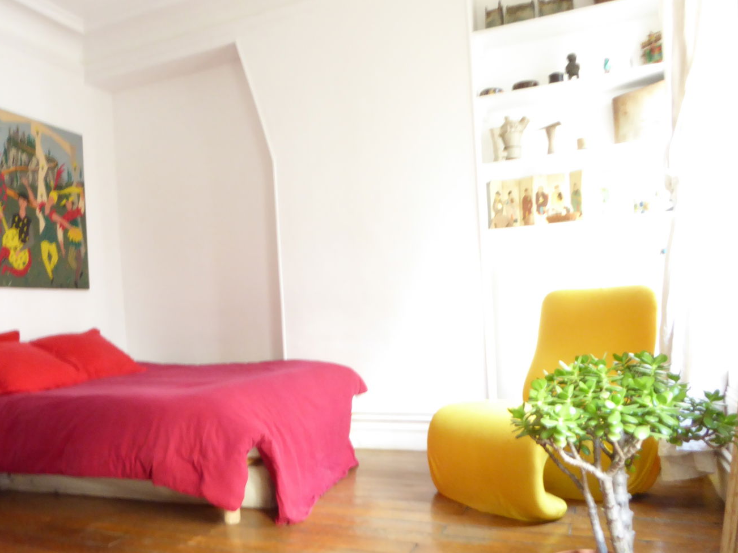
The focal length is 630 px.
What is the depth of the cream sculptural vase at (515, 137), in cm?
342.7
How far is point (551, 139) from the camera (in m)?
3.397
